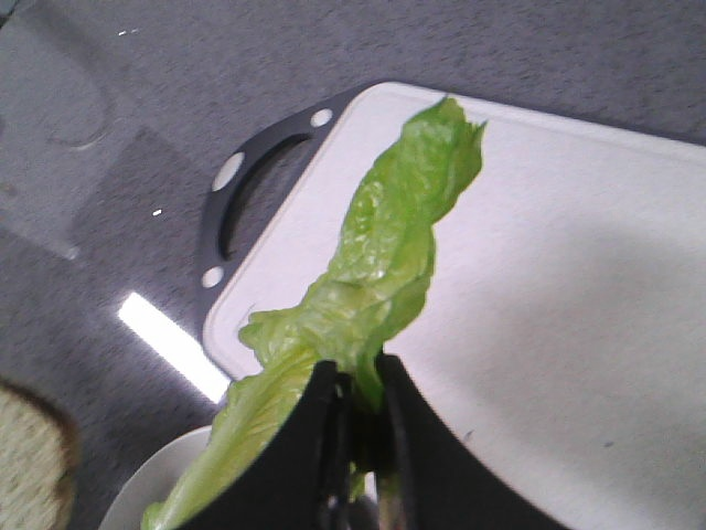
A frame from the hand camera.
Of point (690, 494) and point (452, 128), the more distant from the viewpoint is point (690, 494).
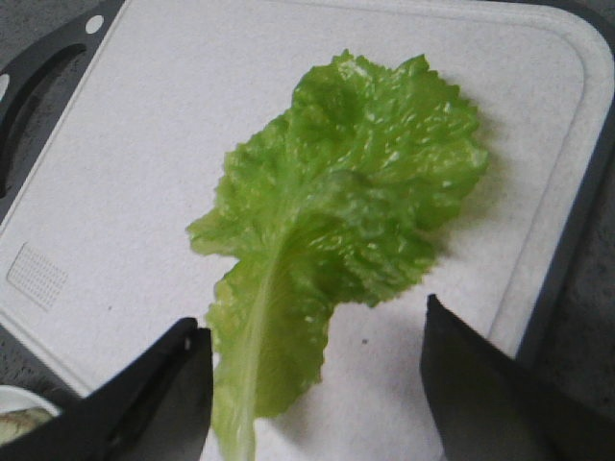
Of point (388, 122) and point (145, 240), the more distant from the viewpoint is point (145, 240).
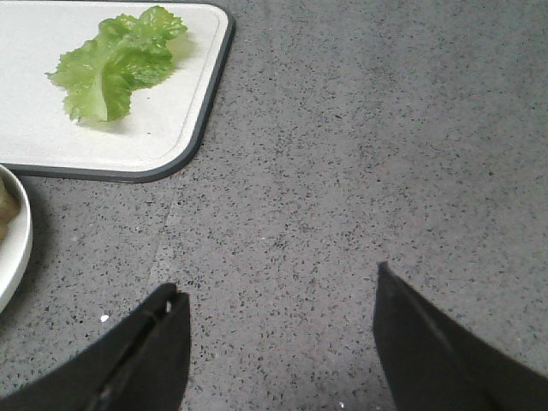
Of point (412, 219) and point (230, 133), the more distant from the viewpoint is point (230, 133).
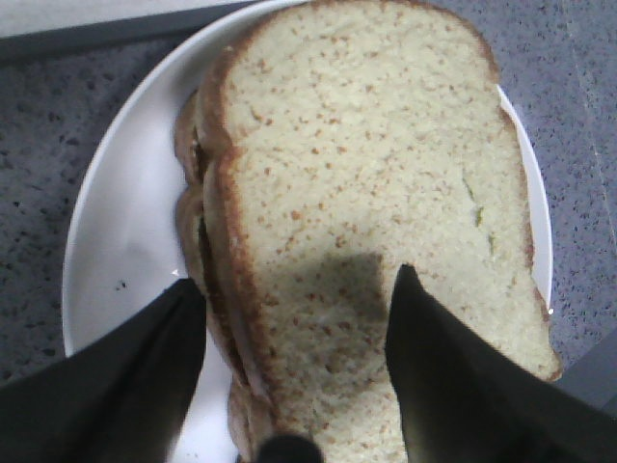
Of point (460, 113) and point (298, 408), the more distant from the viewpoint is point (460, 113).
